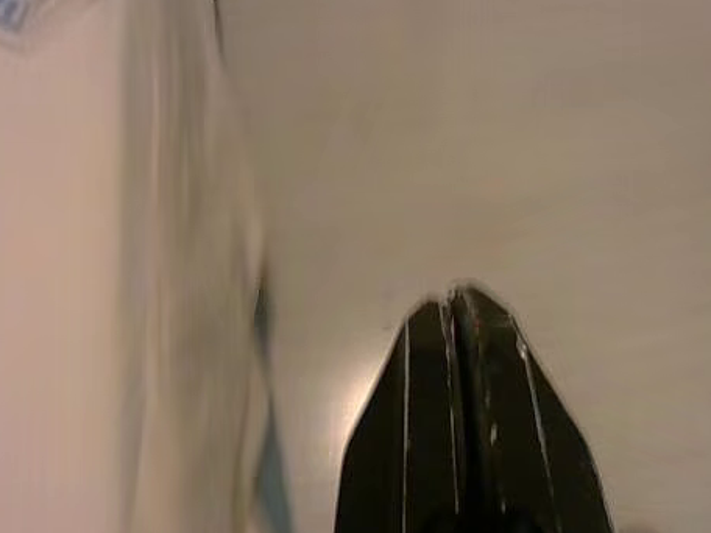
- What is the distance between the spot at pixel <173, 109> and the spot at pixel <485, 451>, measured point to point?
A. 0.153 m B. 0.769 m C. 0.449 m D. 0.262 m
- C
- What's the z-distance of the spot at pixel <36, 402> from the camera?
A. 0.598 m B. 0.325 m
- B
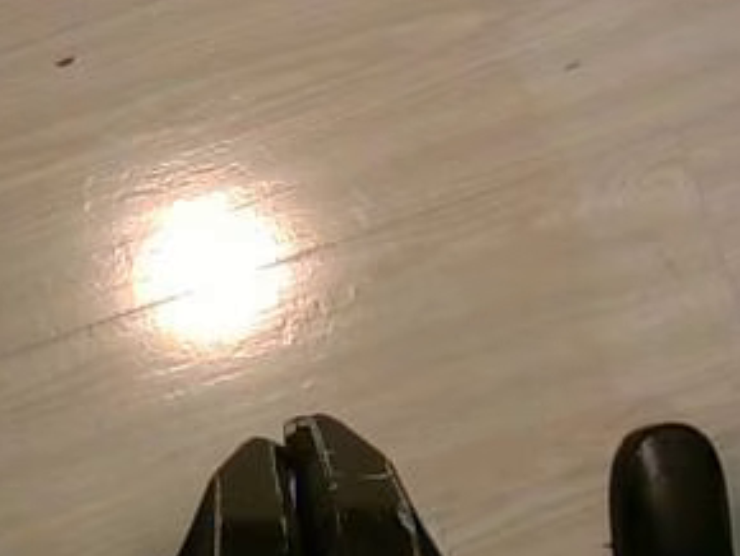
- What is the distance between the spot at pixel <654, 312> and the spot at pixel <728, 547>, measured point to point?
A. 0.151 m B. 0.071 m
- A
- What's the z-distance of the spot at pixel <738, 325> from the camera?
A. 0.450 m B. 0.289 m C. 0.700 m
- C
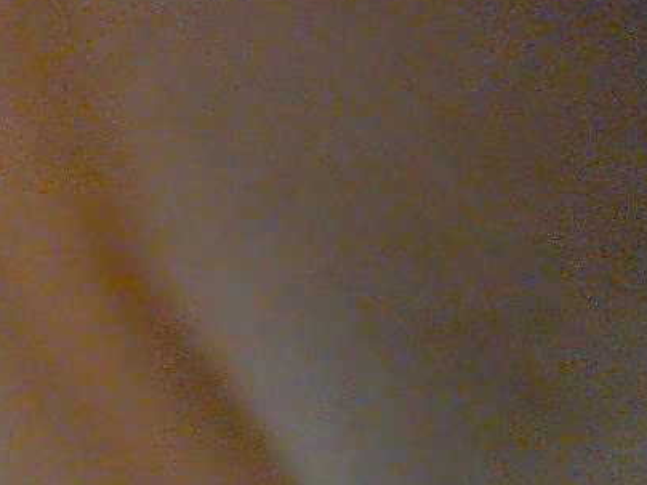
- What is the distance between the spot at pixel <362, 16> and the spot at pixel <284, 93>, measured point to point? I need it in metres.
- 0.010 m
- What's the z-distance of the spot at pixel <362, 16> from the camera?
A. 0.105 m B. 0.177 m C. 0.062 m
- C
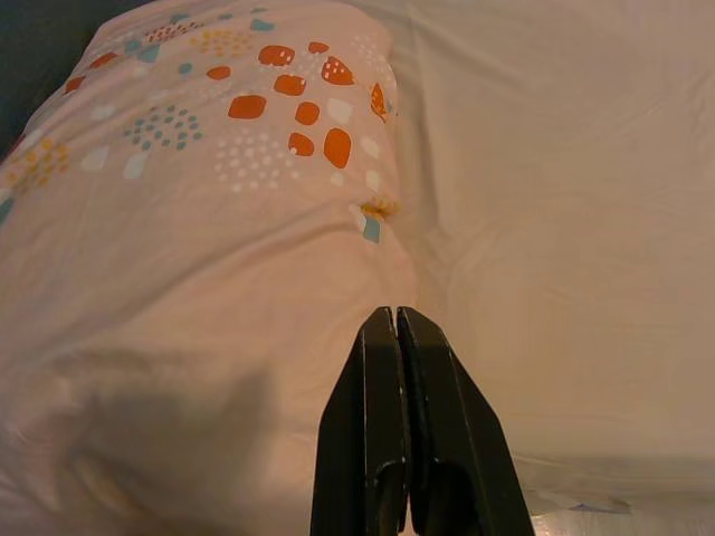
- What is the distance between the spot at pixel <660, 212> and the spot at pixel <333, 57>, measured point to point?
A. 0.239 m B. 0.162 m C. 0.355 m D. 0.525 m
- C
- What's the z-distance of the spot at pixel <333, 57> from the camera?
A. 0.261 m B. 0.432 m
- B
